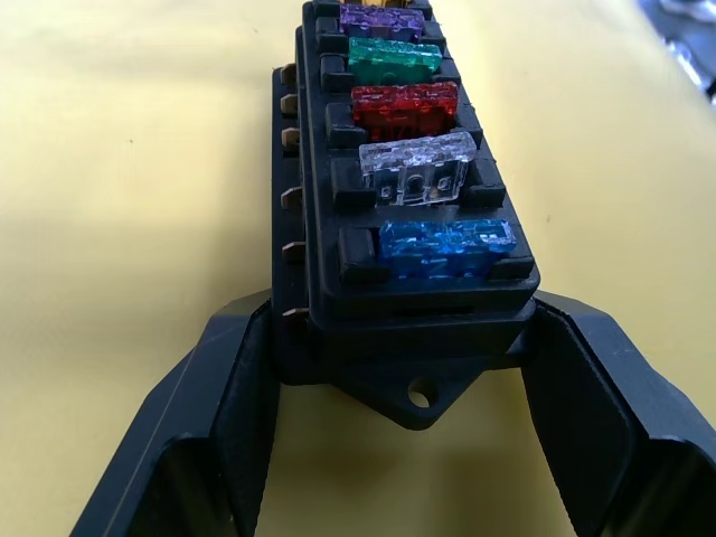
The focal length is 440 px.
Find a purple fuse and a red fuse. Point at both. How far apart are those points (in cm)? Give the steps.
Purple fuse: pixel (361, 21), depth ≈ 10.7 cm
Red fuse: pixel (394, 112), depth ≈ 8.7 cm
Offset across the image ≈ 3.0 cm
Depth offset = 10.7 - 8.7 = 2.0 cm
Distance = √(offset across the image² + depth offset²) = √(3.0² + 2.0²) = 3.6 cm
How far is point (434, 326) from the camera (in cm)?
7.2
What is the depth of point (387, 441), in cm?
8.7
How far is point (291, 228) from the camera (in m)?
0.091
